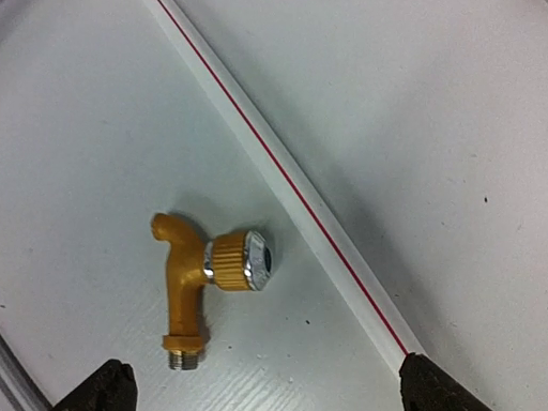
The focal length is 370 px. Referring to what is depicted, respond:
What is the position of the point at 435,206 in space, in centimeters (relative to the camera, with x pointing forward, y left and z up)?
(25.4, -11.8, -0.1)

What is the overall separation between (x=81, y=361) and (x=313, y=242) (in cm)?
20.4

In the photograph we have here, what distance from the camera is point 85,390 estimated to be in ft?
0.24

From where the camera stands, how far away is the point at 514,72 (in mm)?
277

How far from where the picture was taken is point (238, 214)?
267 millimetres

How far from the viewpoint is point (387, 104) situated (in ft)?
0.92

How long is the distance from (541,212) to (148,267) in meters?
0.31

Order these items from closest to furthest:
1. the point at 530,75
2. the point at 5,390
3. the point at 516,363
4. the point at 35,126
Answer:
1. the point at 516,363
2. the point at 5,390
3. the point at 530,75
4. the point at 35,126

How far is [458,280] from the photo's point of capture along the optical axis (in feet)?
0.78

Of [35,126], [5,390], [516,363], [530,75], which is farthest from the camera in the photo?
[35,126]

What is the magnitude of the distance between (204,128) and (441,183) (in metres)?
0.19

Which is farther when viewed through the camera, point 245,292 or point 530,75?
point 530,75

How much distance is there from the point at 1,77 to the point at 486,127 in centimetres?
52.1

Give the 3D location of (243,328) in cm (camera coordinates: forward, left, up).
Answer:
(24.5, 2.1, -8.5)

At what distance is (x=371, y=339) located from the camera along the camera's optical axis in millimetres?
234

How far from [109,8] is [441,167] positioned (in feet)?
1.25

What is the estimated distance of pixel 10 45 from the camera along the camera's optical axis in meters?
0.36

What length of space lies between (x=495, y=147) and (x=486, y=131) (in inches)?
0.60

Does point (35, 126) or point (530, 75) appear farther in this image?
point (35, 126)

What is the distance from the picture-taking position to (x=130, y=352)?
0.810 ft

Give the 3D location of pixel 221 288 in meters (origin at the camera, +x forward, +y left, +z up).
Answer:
(0.229, 0.034, -0.053)

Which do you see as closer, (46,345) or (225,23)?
(46,345)

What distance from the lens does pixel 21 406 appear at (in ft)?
0.77
